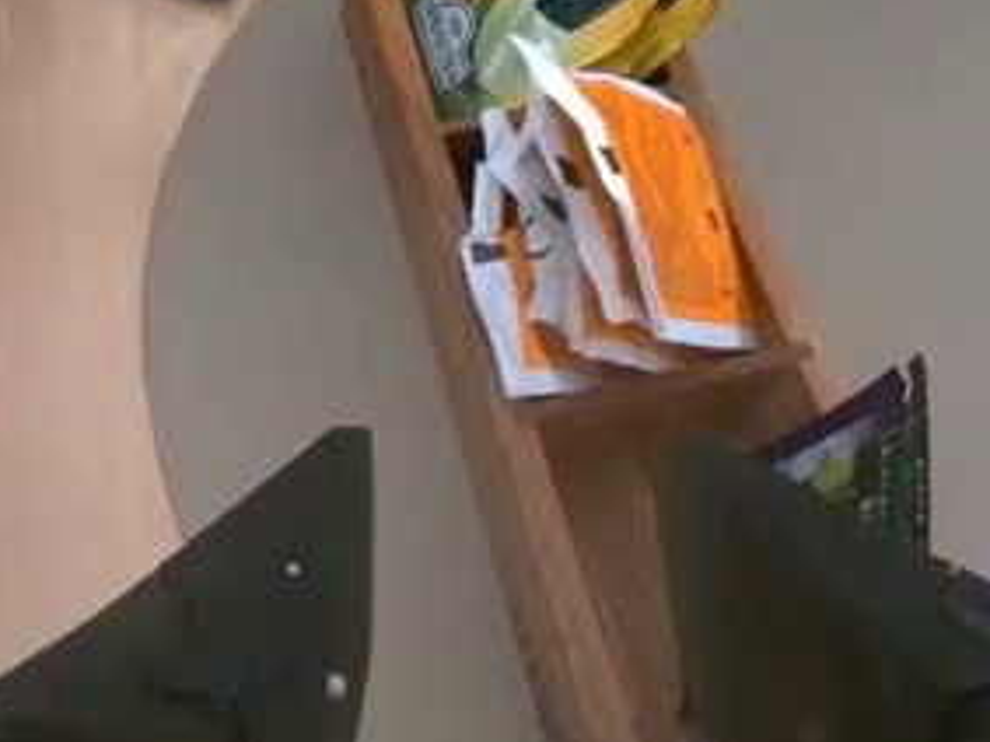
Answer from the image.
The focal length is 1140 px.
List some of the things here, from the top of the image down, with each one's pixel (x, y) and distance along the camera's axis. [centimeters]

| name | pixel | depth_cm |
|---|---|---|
| yellow tea packet | [652, 169] | 25.0 |
| yellow tea packet | [533, 362] | 24.8 |

